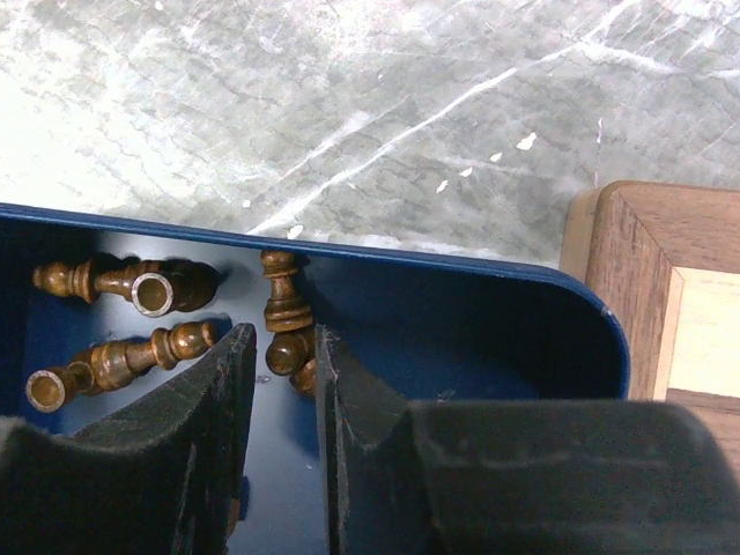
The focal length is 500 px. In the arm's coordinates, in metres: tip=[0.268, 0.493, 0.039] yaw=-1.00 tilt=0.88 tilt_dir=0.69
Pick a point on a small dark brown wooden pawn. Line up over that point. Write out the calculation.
Small dark brown wooden pawn: at (286, 309)
Spot straight below the gripper: (290, 334)
Gap right in the picture ≈ -0.001 m
Gap up in the picture ≈ 0.008 m
Picture right, in the arm's axes = (cos(yaw), sin(yaw)) = (cos(-1.00), sin(-1.00)) = (0.540, -0.841)
Picture up, in the arm's axes = (-sin(yaw), cos(yaw)) = (0.841, 0.540)
Move = gap right × picture right + gap up × picture up = -0.001 × (0.540, -0.841) + 0.008 × (0.841, 0.540) = (0.006, 0.005) m
Target = tip + move = (0.268, 0.493) + (0.006, 0.005) = (0.274, 0.498) m
Distance to move = √(0.006² + 0.005²) = 0.008 m
Already lined up (within 0.02 m)? 0.008 < 0.02, so yes
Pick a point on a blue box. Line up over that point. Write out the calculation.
Blue box: at (466, 328)
Spot straight below the gripper: (290, 334)
Gap right in the picture ≈ 0.056 m
Gap up in the picture ≈ 0.001 m
Picture right, in the arm's axes = (cos(yaw), sin(yaw)) = (cos(-1.00), sin(-1.00)) = (0.540, -0.841)
Picture up, in the arm's axes = (-sin(yaw), cos(yaw)) = (0.841, 0.540)
Move = gap right × picture right + gap up × picture up = 0.056 × (0.540, -0.841) + 0.001 × (0.841, 0.540) = (0.031, -0.047) m
Target = tip + move = (0.268, 0.493) + (0.031, -0.047) = (0.299, 0.446) m
Distance to move = √(0.031² + (-0.047)²) = 0.056 m
Already lined up (within 0.02 m)? 0.056 ≥ 0.02, so no
